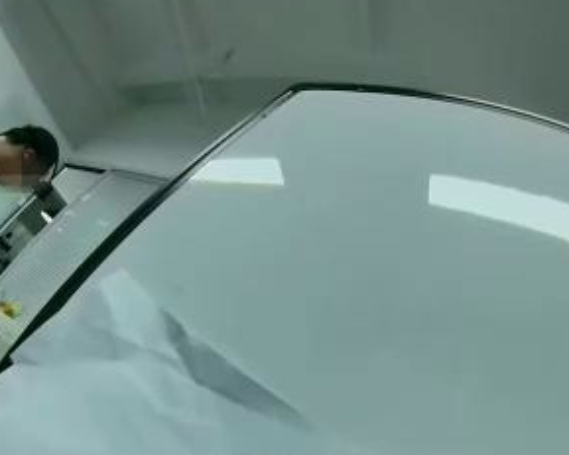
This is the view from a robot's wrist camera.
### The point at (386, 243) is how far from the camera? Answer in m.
0.163 m

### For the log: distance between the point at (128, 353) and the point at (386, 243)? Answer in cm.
15.5 cm

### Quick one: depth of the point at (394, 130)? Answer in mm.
264 mm

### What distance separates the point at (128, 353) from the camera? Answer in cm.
13.8 cm

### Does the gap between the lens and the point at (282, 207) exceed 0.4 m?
nope

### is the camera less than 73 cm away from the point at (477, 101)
yep

